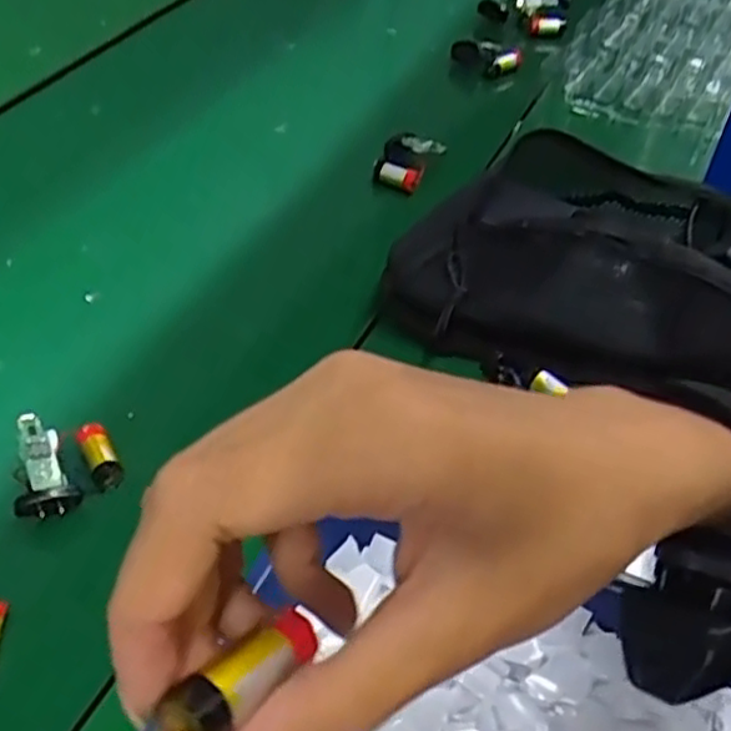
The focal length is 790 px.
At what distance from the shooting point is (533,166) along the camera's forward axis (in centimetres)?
52.7

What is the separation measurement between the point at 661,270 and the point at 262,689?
0.371m

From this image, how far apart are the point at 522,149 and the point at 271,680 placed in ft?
1.390

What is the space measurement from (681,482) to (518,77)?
2.144 ft

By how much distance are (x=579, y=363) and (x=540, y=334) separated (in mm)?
29

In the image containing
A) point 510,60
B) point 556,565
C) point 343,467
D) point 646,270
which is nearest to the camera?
point 343,467

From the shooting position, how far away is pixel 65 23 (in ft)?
2.470

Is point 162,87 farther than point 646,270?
Yes

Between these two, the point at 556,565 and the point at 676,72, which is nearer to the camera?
the point at 556,565

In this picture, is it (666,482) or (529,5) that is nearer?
(666,482)

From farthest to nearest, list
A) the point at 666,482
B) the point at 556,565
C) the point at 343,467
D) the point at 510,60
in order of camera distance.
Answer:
the point at 510,60, the point at 666,482, the point at 556,565, the point at 343,467

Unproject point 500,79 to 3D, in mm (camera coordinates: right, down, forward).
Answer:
(129, -273, 775)

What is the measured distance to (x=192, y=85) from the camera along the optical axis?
783 mm

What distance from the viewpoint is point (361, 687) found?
0.163 m

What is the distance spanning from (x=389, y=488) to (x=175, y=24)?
2.328 ft

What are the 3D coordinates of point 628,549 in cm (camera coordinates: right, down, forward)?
(6.1, 4.3, 18.4)

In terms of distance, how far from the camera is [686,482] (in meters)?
0.198

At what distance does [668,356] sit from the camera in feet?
1.508

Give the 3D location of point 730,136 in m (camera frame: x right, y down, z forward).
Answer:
(0.285, -0.178, 0.631)

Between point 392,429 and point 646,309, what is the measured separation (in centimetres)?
34.8

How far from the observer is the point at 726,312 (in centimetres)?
44.5

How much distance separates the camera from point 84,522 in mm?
423

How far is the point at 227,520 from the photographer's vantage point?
0.476 ft
